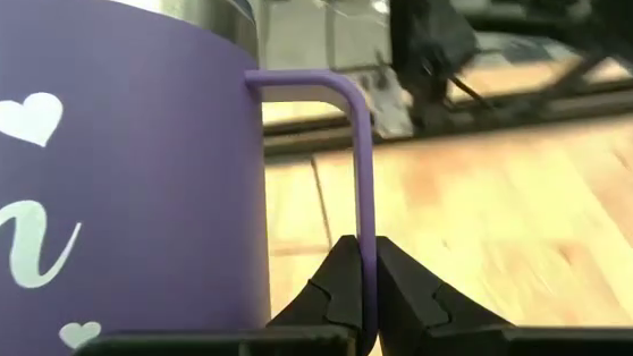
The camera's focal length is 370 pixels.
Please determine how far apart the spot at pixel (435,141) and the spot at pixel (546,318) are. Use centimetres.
28.8 cm.
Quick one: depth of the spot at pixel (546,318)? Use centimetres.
35.0 cm.
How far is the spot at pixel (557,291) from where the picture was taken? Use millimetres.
366 mm.
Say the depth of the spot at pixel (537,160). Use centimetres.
49.6 cm.
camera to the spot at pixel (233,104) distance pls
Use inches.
3.4 in.
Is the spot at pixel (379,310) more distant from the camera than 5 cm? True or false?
True.
